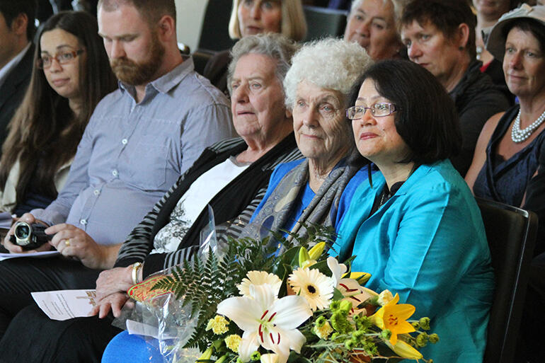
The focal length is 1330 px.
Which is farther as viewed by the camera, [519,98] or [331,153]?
[519,98]

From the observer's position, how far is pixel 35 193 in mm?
6746

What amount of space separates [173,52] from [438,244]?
11.2 ft

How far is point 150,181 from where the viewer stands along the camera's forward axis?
5.56 m

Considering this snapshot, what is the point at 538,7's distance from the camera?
4711 millimetres

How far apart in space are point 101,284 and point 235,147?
2.90 ft

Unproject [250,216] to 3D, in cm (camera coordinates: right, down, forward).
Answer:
(-7, 11, 439)

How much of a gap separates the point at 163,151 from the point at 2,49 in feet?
8.10

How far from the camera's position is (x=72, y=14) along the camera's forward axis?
6773mm

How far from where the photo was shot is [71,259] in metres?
5.28

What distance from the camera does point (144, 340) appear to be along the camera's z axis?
3217 mm

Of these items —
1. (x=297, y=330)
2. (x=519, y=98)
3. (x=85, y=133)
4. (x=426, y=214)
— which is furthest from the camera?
(x=85, y=133)

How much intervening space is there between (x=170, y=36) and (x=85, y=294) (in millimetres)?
1795

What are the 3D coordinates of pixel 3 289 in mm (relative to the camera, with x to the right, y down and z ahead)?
(-1020, 410, 5023)

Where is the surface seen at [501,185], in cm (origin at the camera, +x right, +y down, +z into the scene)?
(82, 2, 476)

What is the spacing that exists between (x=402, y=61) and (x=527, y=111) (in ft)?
5.76

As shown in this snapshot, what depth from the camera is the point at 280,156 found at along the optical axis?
480cm

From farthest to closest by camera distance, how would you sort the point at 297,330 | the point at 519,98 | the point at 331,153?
the point at 519,98
the point at 331,153
the point at 297,330

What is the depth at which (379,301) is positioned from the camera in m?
2.46

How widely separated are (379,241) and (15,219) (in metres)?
3.23

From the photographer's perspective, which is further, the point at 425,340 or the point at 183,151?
the point at 183,151

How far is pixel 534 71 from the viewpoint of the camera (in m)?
4.80

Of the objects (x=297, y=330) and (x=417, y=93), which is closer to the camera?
(x=297, y=330)
